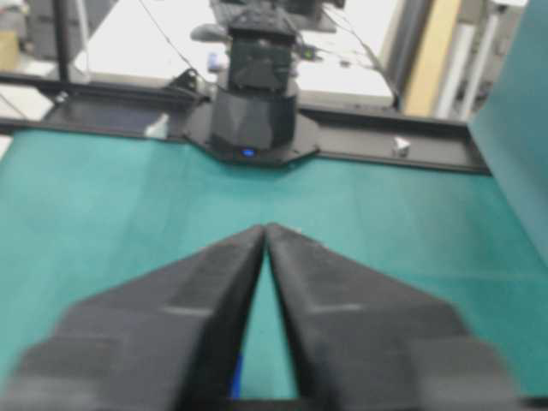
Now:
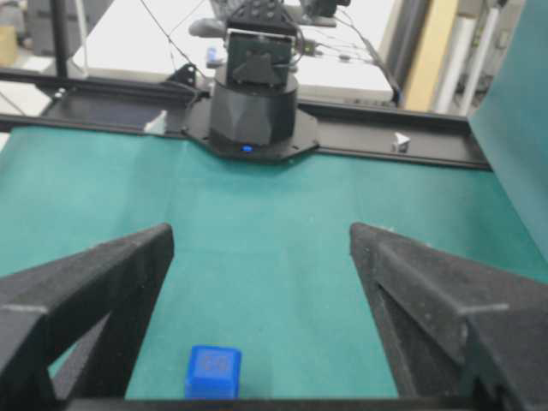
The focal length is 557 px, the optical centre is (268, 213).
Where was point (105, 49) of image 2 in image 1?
[107, 54]
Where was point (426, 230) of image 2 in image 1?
[426, 235]
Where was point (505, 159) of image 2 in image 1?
[505, 164]
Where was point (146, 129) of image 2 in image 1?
[148, 133]
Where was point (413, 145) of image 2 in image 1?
[414, 150]
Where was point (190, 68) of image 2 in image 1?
[191, 73]
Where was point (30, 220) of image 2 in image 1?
[32, 223]
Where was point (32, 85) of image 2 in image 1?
[34, 89]
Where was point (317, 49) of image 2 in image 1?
[317, 54]
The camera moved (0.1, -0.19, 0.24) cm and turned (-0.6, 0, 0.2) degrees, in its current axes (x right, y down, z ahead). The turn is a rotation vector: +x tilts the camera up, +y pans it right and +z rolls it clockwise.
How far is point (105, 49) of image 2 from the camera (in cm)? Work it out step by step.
Match in image 1: (107, 54)
Lens distortion: small
With the camera's turn undone = (107, 54) rotated by (0.6, 0, -0.2) degrees = (106, 48)
Shift in x = 106 - 105 = 1 px, too small to triangulate
Estimated depth: about 101.3 cm
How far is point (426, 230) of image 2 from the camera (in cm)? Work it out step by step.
Match in image 1: (426, 235)
Lens distortion: small
With the camera's turn undone = (426, 235) rotated by (0.6, 0, -0.2) degrees = (426, 229)
Shift in y = 229 - 230 = -1 px, too small to triangulate
Estimated depth: about 61.8 cm
